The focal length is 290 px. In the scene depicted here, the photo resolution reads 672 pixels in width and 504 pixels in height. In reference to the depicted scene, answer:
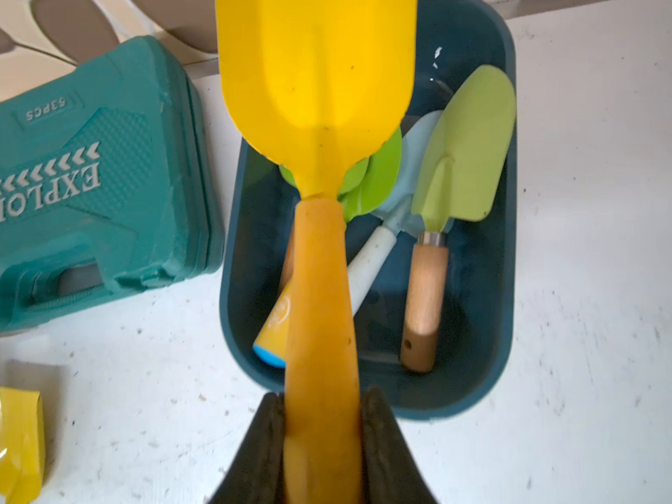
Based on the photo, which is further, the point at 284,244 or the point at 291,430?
the point at 284,244

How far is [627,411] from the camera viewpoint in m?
0.21

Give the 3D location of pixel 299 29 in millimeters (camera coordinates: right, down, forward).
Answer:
(-15, -82, 111)

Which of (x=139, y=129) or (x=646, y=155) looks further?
(x=646, y=155)

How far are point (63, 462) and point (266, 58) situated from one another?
0.34 m

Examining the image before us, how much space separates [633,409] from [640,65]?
9.53 inches

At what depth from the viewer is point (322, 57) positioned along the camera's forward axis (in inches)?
4.50

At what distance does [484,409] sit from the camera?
0.21m

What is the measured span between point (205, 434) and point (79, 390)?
0.13 meters

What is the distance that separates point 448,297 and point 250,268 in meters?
0.14

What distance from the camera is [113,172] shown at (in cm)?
20.6

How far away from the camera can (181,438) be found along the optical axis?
0.23 meters

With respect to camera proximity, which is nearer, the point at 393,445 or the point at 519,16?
the point at 393,445

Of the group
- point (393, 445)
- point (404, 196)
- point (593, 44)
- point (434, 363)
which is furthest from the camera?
point (593, 44)

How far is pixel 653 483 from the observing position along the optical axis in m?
0.20

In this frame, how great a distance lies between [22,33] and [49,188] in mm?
157

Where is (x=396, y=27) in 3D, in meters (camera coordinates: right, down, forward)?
(0.024, -0.084, 0.116)

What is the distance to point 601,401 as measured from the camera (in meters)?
0.21

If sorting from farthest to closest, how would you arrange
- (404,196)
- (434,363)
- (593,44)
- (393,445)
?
(593,44) → (404,196) → (434,363) → (393,445)

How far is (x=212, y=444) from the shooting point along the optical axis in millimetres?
227

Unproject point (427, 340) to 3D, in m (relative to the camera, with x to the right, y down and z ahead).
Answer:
(0.059, 0.053, 0.194)

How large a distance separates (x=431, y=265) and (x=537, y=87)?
178mm

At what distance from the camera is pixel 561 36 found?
25.1 centimetres
